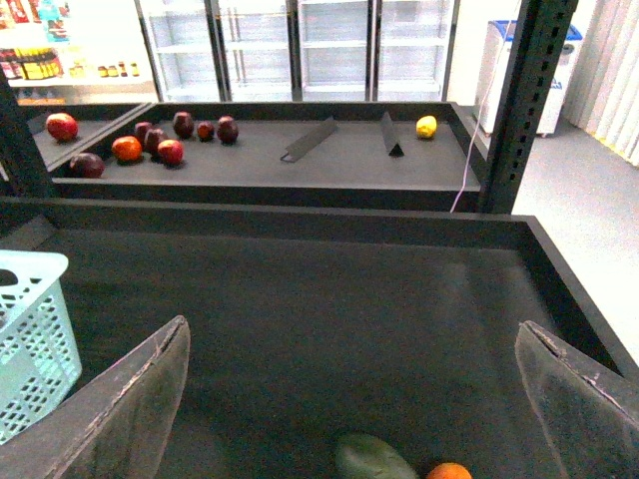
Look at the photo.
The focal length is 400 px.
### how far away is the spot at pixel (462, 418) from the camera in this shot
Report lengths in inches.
20.4

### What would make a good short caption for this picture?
Robot gripper over black bins

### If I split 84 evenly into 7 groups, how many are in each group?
Each group has 12.

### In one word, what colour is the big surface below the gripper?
Black

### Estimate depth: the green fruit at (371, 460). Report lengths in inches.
17.0

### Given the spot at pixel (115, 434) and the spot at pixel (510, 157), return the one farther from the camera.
spot at pixel (510, 157)

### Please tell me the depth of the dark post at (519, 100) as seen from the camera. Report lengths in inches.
27.3

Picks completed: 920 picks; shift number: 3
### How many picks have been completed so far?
920 picks have been completed.

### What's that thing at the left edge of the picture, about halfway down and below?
It's a pale basket with a lot of small holes in its side.

